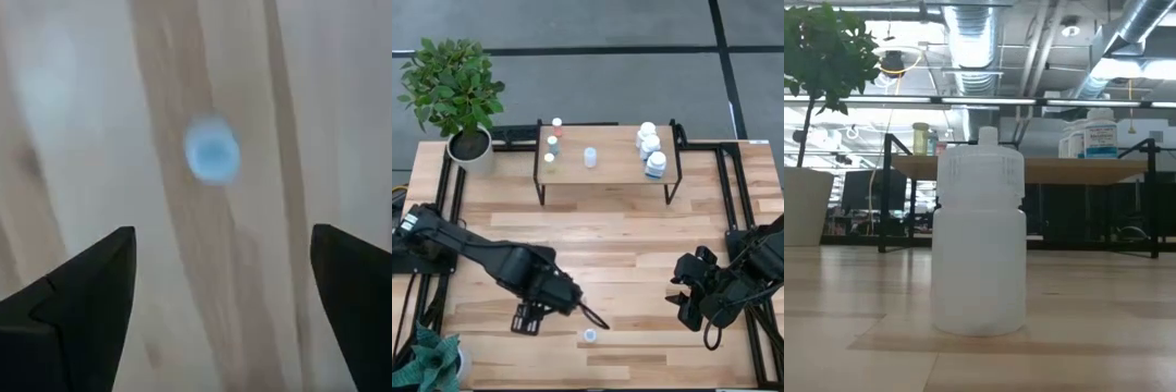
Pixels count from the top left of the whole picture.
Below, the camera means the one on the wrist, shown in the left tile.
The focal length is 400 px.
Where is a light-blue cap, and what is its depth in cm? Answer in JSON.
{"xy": [212, 151], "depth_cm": 23.5}
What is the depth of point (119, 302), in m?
0.089
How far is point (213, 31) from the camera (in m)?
0.273
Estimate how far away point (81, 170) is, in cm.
30.1
